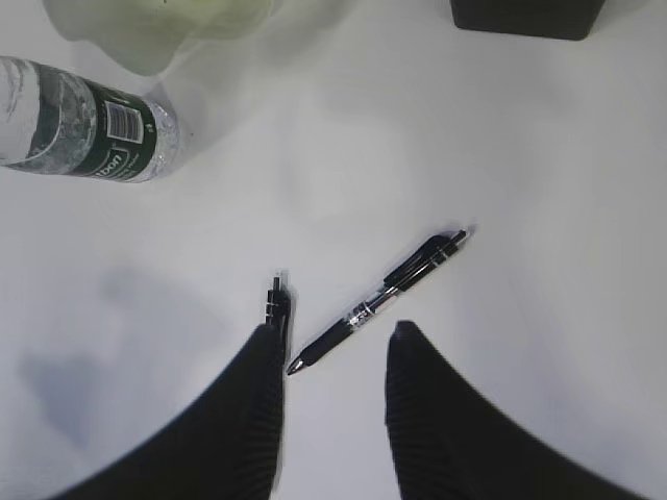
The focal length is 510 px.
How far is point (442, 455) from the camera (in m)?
0.070
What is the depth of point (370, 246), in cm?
32.5
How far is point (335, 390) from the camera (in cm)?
33.5
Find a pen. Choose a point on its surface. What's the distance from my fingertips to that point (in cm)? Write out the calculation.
Where the fingertips would meet: at (330, 337), depth ~ 12.1 cm
Pen: at (441, 247), depth ~ 30.3 cm
Ahead = object depth - fingertip depth = 30.3 - 12.1 = 18.2 cm
Right of the fingertips ~ 6.4 cm
Down from the fingertips ~ -1.5 cm
Straight-line distance = sqrt(ahead**2 + right**2 + down**2) = sqrt(18.2**2 + 6.4**2 + (-1.5)**2) = 19.4 cm
